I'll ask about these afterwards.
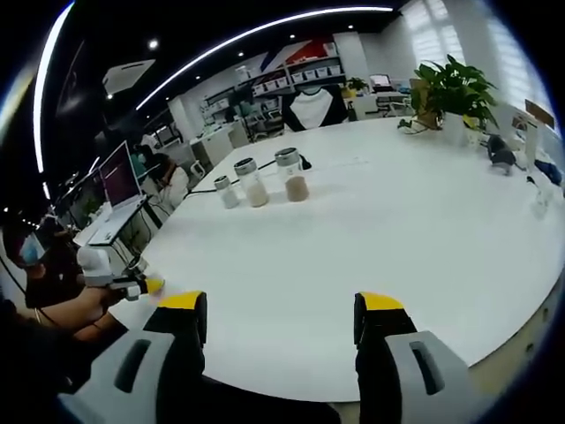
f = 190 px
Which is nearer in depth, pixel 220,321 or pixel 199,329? pixel 199,329
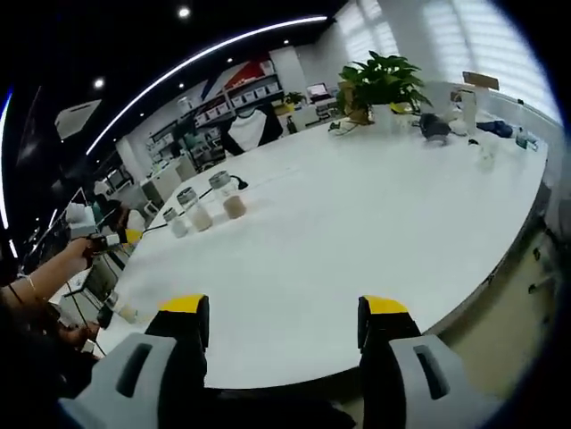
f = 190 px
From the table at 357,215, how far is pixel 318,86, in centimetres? around 326.3 cm
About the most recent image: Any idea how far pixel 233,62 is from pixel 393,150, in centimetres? around 527.7 cm
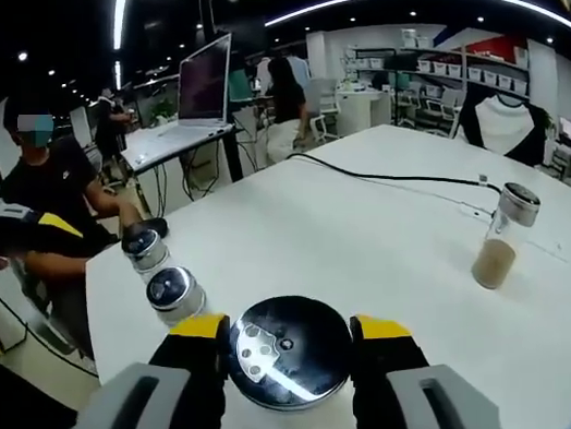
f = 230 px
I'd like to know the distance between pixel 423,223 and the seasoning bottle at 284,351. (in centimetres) around 32.4 cm
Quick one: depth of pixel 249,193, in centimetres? around 47.0 cm
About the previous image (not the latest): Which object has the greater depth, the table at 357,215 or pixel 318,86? pixel 318,86
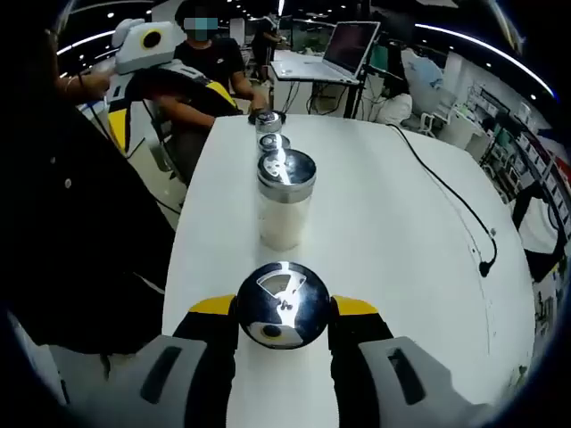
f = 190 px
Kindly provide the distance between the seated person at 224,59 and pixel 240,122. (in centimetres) around 58.3 cm
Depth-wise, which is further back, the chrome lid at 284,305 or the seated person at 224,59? the seated person
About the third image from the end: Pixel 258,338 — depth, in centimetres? around 21.0 cm
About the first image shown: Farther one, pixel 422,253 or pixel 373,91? pixel 373,91
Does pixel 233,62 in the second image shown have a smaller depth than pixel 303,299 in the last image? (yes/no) no
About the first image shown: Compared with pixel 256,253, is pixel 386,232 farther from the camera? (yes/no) no
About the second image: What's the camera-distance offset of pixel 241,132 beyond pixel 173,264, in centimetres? around 78.8 cm
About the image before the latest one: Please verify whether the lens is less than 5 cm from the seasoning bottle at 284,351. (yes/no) no
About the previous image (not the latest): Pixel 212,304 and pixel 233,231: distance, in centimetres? around 14.4 cm
